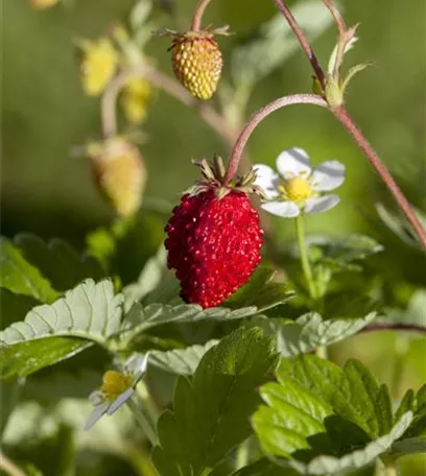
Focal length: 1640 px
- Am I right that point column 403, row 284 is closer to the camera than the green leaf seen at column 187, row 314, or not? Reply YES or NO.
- NO
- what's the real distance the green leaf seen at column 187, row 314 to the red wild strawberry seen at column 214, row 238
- 14 mm
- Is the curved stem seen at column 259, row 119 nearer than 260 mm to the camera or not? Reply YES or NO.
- YES
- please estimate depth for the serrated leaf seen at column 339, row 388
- 210 mm
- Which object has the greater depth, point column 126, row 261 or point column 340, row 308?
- point column 126, row 261
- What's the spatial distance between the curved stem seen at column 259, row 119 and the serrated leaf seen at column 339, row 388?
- 36 mm
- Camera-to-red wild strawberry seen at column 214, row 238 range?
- 216 mm
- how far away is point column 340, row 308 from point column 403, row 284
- 51 mm
